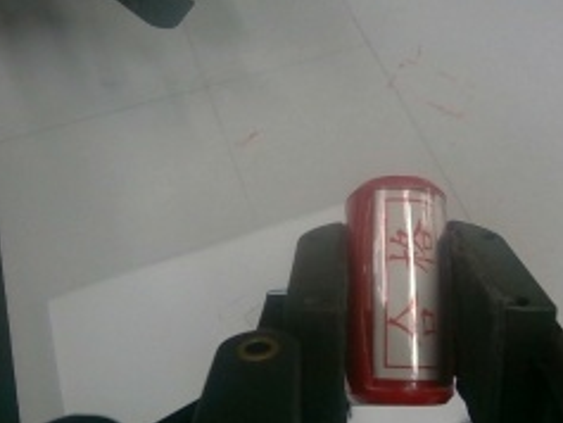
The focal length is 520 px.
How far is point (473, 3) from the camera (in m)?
0.304
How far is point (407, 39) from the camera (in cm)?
28.8
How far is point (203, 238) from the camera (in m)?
0.226
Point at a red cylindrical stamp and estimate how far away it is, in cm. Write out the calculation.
Pixel: (397, 367)
Edge pixels: (400, 177), (400, 402)
Size in the image = 402 - 177 = 225 px
Physical size ≈ 4.0 cm
Distance from the camera = focal length × physical size / size in the image = 520 × 4.0 / 225 = 9.2 cm
